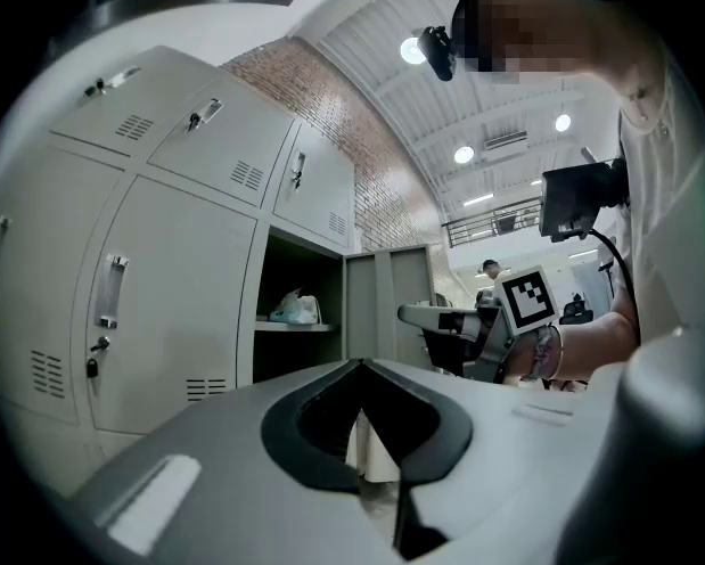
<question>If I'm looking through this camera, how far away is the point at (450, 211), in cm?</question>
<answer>527.9 cm</answer>
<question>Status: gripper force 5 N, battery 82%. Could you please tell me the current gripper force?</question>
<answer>It is 5 N.</answer>
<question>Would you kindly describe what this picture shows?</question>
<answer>A fisheye view from a gripper shows a row of grey metal lockers with one door open, a brick wall, a white ceiling with lights, and a person with another gripper device on the right.</answer>
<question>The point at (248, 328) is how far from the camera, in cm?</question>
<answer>29.0 cm</answer>
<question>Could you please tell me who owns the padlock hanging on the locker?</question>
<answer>Sorry, the photo can't show that.</answer>
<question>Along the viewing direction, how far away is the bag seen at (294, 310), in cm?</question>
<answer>41.2 cm</answer>
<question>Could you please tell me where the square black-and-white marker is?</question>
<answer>It is on the gripper device next to the person's wrist, on the right side of the photo.</answer>
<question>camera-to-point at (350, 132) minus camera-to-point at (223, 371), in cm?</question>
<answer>133.9 cm</answer>
